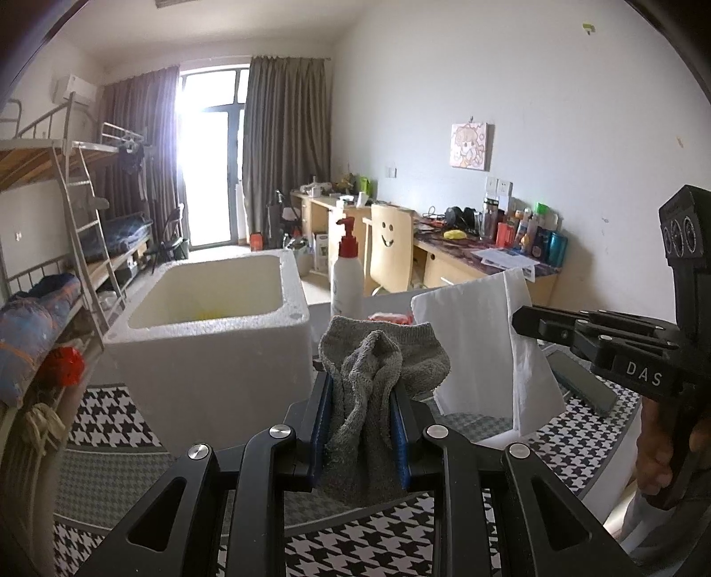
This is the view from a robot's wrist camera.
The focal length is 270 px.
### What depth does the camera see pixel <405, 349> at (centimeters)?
approx. 14.1 centimeters

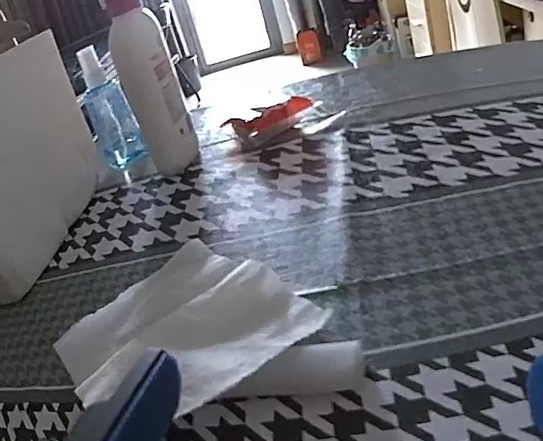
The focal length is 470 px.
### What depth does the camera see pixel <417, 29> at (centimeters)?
approx. 180.4 centimeters

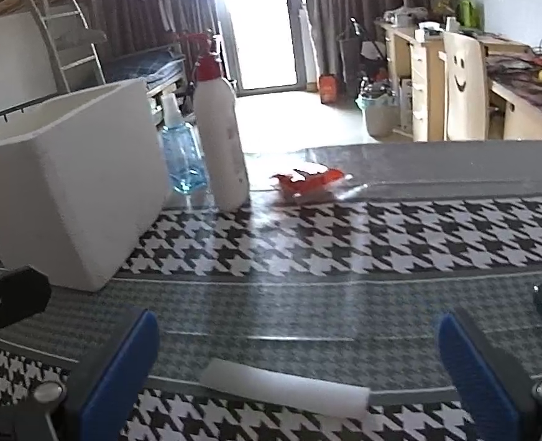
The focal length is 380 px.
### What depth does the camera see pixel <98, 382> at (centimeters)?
approx. 7.7 centimeters

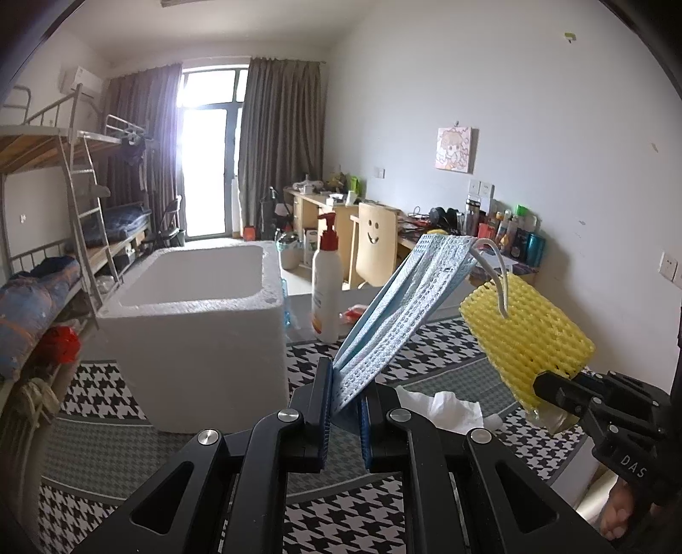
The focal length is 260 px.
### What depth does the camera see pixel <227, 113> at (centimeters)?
approx. 273.9 centimeters

